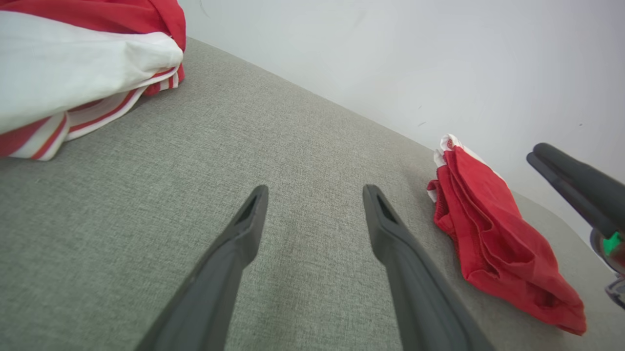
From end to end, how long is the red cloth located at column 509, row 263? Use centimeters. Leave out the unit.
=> 17.5
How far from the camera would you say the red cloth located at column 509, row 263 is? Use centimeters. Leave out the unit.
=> 18.8
